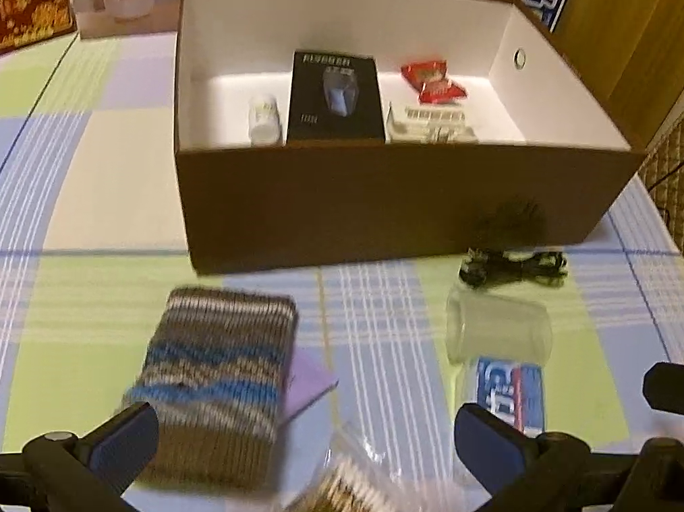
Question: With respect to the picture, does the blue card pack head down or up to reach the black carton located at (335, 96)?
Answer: Up.

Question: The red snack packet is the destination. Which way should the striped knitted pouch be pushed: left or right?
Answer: Right.

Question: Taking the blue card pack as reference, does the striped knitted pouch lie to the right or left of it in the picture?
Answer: Left.

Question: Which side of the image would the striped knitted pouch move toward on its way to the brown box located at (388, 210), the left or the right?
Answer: Right.

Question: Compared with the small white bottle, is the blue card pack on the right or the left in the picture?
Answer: Right.

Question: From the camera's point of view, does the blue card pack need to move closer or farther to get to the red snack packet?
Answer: Farther.

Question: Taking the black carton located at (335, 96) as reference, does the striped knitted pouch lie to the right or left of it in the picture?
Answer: Left.

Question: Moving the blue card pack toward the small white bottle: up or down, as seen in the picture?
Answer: Up.

